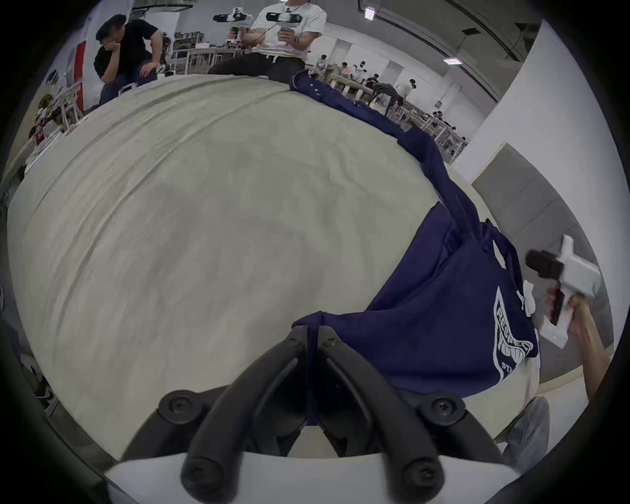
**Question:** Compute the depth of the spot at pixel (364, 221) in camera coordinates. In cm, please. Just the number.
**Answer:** 21.9

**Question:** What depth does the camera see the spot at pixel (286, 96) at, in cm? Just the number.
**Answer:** 45.7

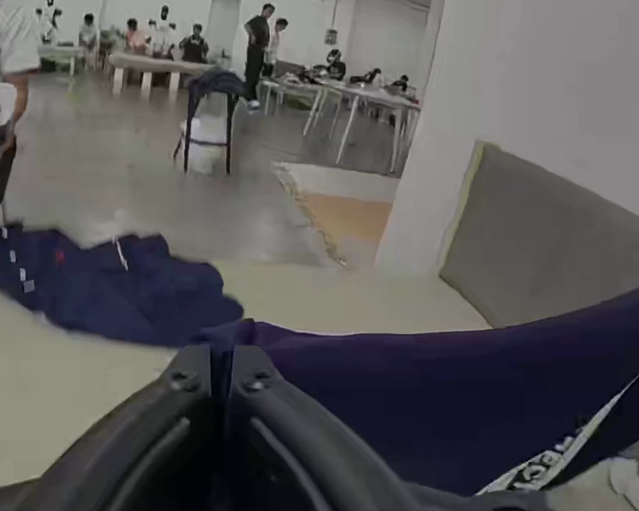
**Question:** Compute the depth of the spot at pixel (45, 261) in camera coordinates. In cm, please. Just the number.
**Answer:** 63.3

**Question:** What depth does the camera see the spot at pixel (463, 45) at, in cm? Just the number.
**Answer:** 120.6

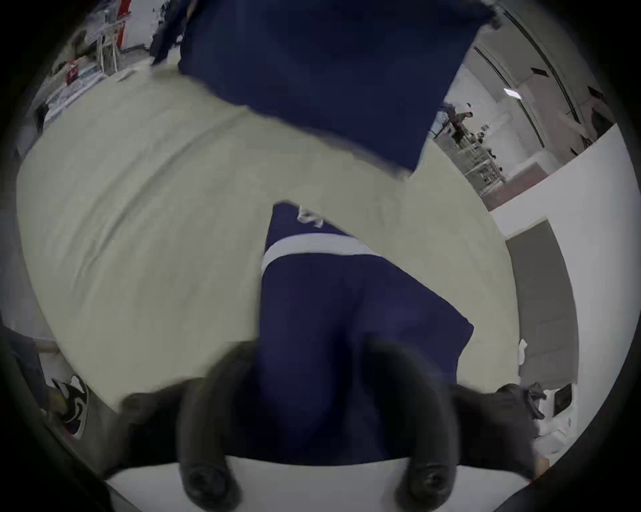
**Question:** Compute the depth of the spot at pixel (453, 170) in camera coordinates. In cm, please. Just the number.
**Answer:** 66.3

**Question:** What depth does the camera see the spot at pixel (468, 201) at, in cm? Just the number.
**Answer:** 57.4

